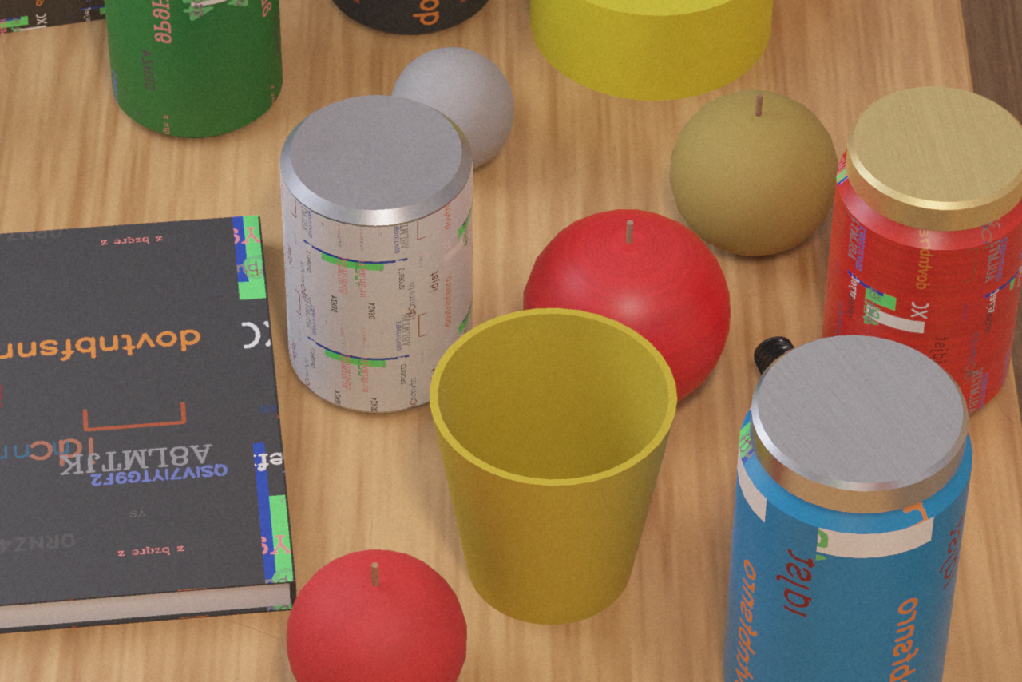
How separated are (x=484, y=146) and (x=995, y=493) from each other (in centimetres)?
26.5

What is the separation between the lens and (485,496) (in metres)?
1.346

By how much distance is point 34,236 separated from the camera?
1.525 meters

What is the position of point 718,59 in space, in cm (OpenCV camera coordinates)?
(9.0, -12.2, 160.7)

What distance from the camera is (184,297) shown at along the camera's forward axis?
4.924ft

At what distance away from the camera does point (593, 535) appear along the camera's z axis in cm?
135.8

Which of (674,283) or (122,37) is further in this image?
(122,37)

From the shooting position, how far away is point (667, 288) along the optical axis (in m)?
1.430

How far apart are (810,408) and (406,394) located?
0.781 ft

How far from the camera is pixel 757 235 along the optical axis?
1.511 meters

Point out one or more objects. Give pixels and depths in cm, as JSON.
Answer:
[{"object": "can", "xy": [376, 249], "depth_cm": 141.0}, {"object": "jar", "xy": [847, 517], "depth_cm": 126.5}]

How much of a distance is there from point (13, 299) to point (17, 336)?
21mm

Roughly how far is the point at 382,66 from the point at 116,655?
349 millimetres

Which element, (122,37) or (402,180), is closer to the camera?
(402,180)

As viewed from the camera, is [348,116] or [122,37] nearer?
[348,116]

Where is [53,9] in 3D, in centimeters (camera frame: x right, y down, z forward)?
(-20.2, -14.6, 163.8)

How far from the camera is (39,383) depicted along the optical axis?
4.808 ft

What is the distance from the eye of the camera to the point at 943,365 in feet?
4.746
